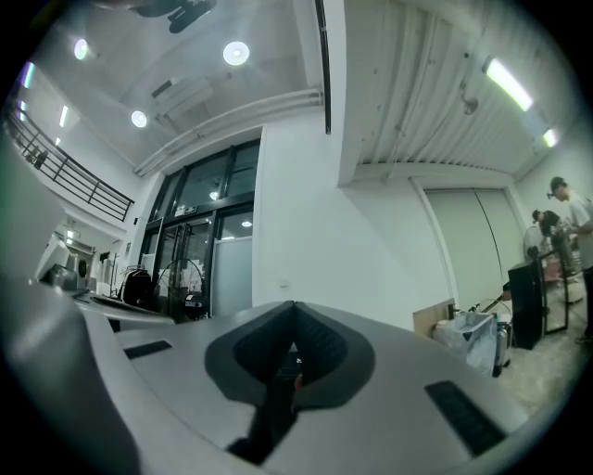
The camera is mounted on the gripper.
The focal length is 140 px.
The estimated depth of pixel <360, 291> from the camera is one hundred twenty-six centimetres.
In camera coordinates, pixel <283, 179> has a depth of one hundred ninety-two centimetres.
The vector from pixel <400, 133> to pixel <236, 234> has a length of two hundred sixty-nine centimetres.
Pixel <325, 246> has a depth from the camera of one hundred forty-eight centimetres.
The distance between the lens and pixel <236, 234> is two hundred twenty-two centimetres.
